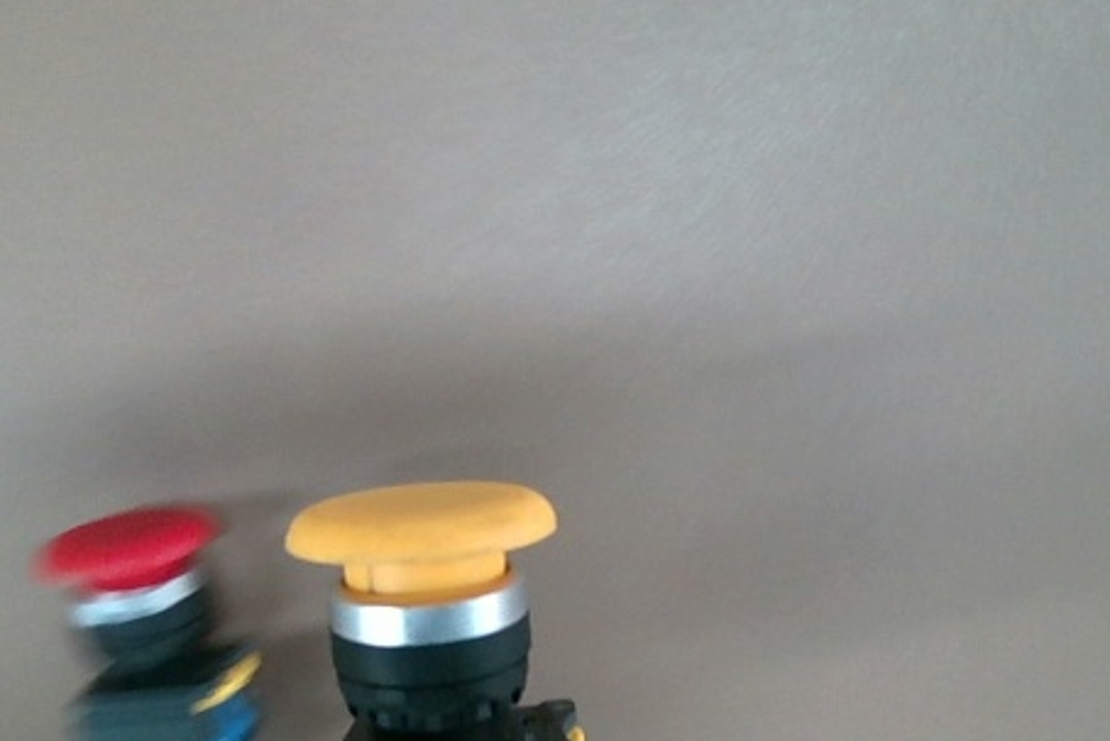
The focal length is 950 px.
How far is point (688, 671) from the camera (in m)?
0.249
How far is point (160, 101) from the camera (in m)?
0.221
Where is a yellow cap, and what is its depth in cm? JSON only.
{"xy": [436, 539], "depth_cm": 13.7}
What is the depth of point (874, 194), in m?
0.223
